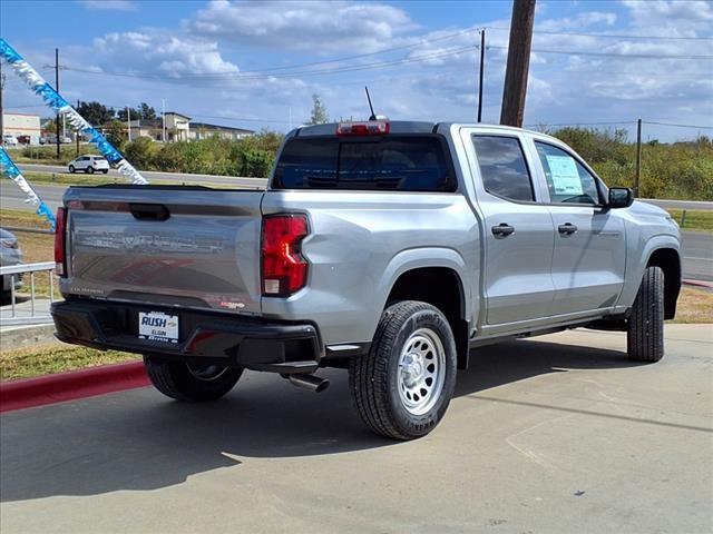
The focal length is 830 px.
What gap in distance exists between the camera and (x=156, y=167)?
2712 inches

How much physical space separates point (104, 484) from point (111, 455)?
0.51 metres

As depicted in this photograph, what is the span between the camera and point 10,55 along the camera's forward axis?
10359 millimetres

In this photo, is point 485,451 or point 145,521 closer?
point 145,521

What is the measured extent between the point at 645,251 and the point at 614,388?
1394 mm

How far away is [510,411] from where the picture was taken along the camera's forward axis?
236 inches

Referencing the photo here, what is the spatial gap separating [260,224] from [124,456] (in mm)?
1779

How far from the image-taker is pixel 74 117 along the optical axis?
10.6 meters

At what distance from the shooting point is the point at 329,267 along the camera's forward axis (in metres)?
4.52

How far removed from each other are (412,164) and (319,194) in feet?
5.15

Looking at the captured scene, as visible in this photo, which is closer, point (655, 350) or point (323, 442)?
point (323, 442)

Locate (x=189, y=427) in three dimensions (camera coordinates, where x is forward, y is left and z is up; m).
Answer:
(5.62, 1.13, -1.10)

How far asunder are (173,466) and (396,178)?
8.36ft

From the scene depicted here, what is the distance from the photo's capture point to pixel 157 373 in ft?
19.8

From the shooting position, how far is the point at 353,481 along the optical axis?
14.9 ft

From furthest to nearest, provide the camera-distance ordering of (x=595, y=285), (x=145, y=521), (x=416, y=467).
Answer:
(x=595, y=285), (x=416, y=467), (x=145, y=521)

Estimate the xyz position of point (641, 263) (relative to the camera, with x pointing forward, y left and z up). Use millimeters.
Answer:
(7301, -2517, 34)

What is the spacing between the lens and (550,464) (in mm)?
4812

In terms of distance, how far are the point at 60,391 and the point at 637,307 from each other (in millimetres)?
4982

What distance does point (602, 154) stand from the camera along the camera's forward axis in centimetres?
5791

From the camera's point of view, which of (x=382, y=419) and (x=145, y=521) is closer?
(x=145, y=521)

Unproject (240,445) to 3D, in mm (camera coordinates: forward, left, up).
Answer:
(5242, 739, -1135)

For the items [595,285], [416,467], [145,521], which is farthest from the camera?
[595,285]
